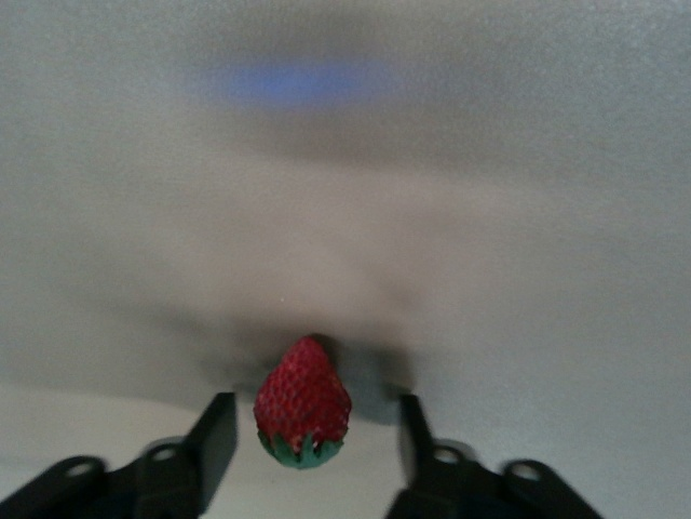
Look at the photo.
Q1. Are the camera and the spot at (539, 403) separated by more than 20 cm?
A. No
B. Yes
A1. A

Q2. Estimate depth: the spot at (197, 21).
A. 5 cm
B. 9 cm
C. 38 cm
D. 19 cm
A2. B

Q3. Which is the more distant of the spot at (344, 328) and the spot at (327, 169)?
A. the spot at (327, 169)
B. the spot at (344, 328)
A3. B

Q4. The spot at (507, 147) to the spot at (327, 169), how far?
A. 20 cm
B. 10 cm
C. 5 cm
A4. C

